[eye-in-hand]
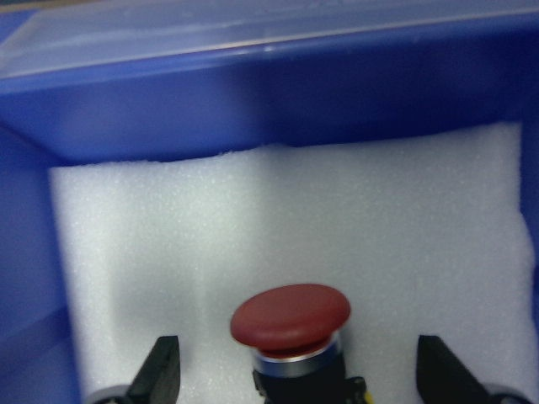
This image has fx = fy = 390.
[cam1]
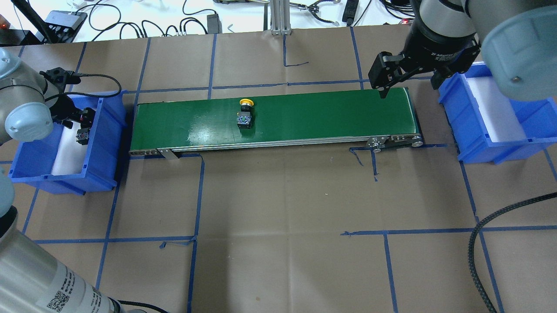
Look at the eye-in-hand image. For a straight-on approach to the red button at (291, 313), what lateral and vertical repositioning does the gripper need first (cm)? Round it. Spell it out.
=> left one centimetre, then up three centimetres
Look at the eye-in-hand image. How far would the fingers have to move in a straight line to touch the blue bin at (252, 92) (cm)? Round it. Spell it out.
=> ten centimetres
